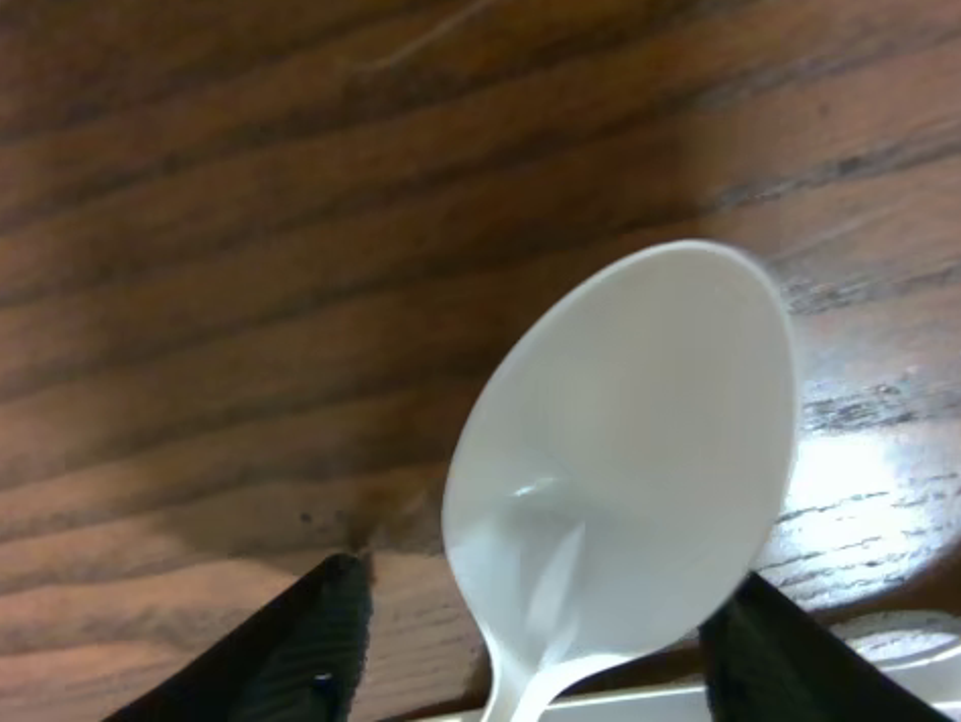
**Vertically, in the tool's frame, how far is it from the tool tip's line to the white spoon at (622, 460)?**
up: 2.4 centimeters

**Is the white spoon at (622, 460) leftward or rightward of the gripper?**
right

